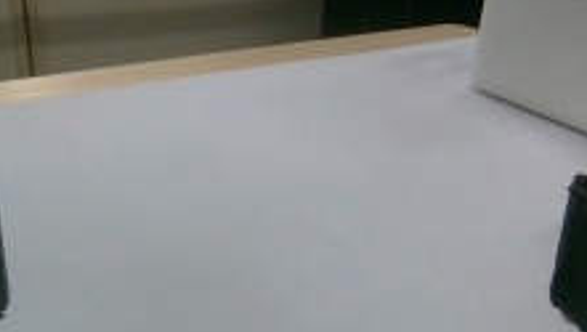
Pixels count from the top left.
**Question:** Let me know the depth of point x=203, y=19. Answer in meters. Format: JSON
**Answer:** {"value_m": 1.712}

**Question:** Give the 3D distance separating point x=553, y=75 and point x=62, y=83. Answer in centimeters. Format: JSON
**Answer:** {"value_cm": 38.8}

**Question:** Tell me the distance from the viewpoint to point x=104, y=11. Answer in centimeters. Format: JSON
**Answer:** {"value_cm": 150.3}

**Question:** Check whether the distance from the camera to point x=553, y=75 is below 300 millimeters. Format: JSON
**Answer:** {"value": false}

